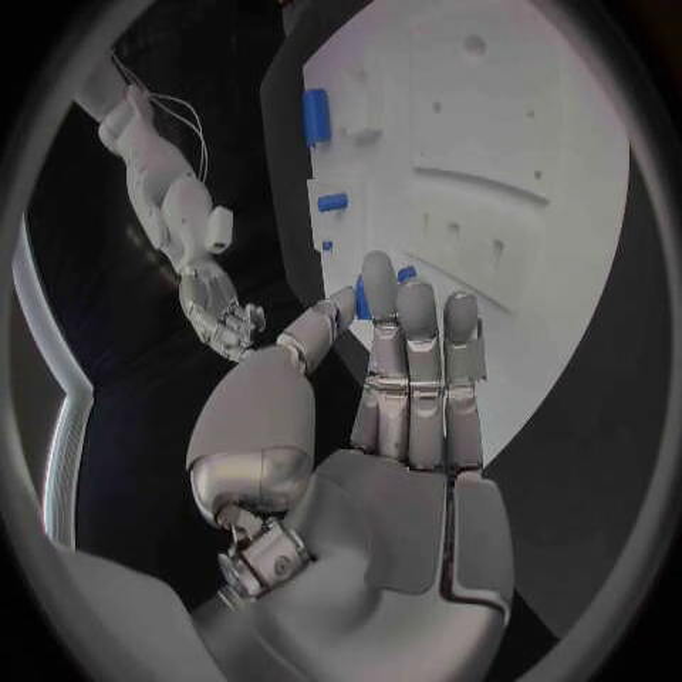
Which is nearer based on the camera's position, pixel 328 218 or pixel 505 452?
pixel 505 452

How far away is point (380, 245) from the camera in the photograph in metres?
0.21

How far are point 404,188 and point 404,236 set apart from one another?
0.04m

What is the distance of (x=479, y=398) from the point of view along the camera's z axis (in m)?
0.16

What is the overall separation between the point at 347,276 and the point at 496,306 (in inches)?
8.40

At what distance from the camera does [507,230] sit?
90 mm

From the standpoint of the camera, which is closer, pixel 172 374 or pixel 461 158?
pixel 461 158

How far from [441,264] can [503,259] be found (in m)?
0.06

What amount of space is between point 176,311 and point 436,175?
1512 millimetres

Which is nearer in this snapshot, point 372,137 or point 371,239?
point 372,137

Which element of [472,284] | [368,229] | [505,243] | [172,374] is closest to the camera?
[505,243]

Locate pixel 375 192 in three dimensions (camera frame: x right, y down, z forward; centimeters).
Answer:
(3.4, -12.8, 18.5)

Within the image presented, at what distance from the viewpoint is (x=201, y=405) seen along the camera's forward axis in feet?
2.36

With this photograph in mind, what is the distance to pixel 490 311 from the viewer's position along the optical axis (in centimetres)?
12.6

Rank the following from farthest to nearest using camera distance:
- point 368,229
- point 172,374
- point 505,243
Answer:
point 172,374 → point 368,229 → point 505,243

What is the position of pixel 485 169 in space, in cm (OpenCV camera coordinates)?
(9.1, -8.8, 8.6)

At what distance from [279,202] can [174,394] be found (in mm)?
913

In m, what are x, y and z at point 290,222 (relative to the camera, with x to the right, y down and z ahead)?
(-0.148, -0.258, 0.481)

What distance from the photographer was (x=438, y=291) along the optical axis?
0.544 feet

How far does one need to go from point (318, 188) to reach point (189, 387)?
0.98 metres

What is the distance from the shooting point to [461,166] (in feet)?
0.32

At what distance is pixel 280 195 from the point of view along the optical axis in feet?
1.57

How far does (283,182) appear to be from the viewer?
42.5cm
